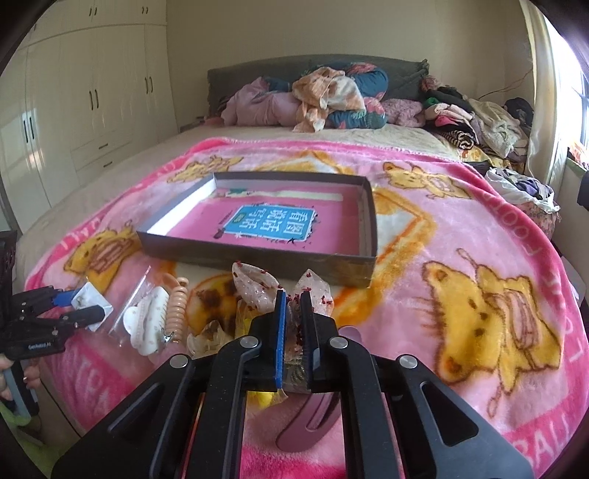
The camera is separated from point (350, 152) by twenty-four inches.
The image puts point (113, 257) at a depth of eleven inches.
The camera is separated from point (369, 67) by forty-one inches.
The range from the camera to point (253, 234) is twelve inches.
